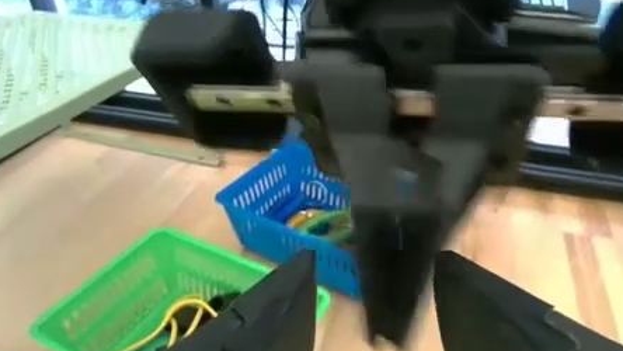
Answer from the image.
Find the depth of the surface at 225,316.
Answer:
The surface at 225,316 sits 7.1cm from the camera.
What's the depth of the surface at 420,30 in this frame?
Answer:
Along the camera's viewing axis, the surface at 420,30 is 14.1cm out.
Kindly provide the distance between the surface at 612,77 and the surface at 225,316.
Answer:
Straight-line distance, the surface at 612,77 to the surface at 225,316: 13.1cm.
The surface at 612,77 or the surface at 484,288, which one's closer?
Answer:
When the surface at 484,288 and the surface at 612,77 are compared by distance to the camera, the closer is the surface at 484,288.
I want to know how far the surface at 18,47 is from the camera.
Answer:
In this image, the depth of the surface at 18,47 is roughly 42.0cm.
